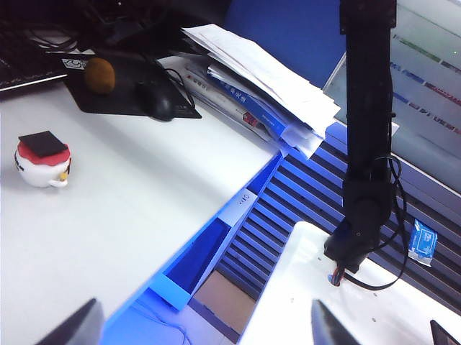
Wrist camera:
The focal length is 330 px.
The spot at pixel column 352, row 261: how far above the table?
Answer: Approximately 2.4 centimetres.
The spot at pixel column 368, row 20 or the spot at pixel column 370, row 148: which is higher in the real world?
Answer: The spot at pixel column 368, row 20.
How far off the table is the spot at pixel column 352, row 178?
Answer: Approximately 13.6 centimetres.
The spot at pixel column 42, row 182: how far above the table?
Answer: Approximately 1.7 centimetres.
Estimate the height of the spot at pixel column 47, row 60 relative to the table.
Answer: Approximately 4.2 centimetres.
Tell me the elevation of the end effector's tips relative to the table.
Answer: Approximately 21.7 centimetres.
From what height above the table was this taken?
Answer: Approximately 29.7 centimetres.
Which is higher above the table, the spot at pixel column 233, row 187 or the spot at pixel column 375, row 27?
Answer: The spot at pixel column 375, row 27.
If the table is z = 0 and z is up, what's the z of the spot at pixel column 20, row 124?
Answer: Approximately 0.0 centimetres.
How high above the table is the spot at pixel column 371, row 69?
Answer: Approximately 26.4 centimetres.
